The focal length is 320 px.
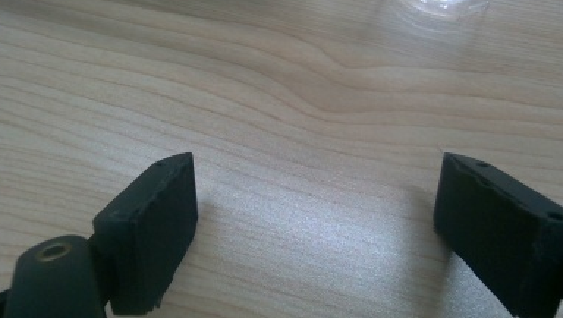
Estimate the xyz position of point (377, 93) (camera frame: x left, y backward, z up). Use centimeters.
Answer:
(-3.9, -12.7, 2.7)

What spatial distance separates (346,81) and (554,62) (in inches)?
3.58

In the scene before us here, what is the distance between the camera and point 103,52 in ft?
0.46

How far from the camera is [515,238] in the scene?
0.205ft

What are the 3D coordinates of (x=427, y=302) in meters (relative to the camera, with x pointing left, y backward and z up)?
(-0.042, -0.092, -0.042)

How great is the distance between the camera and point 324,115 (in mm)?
123

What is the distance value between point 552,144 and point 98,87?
17.8 centimetres

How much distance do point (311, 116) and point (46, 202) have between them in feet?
0.32

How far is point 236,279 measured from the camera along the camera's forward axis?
96 millimetres

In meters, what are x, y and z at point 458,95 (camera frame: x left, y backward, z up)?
(-0.071, -0.126, 0.025)

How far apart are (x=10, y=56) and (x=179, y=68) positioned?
0.250 feet

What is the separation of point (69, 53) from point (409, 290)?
0.16 metres

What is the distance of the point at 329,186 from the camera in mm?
109

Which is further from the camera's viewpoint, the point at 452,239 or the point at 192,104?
the point at 192,104

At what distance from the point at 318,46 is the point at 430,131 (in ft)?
0.20

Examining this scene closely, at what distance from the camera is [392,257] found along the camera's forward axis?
0.321 feet

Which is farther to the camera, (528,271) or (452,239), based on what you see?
(452,239)

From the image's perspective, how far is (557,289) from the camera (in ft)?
0.20

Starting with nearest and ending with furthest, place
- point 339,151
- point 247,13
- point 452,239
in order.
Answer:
point 452,239 < point 339,151 < point 247,13

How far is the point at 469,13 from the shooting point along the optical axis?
0.483ft

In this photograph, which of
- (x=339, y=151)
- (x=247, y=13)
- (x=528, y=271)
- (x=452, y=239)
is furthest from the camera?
(x=247, y=13)

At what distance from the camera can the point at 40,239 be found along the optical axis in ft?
0.34

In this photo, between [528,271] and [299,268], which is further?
[299,268]
